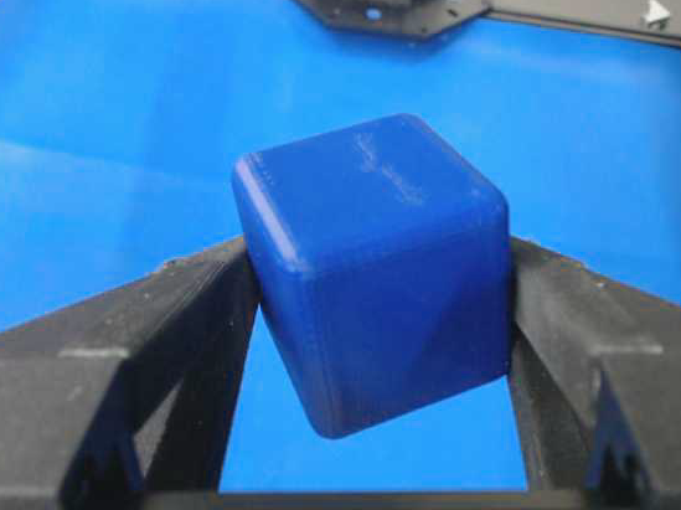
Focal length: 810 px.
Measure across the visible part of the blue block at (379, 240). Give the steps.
Actual span ≈ 5.1 cm
Opposite edges: (349, 127), (425, 406)
Span in pixels = √((425 − 349)² + (406 − 127)²) = 289 px
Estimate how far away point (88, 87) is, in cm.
59.4
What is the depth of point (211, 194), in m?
0.55
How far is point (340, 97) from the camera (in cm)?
63.7
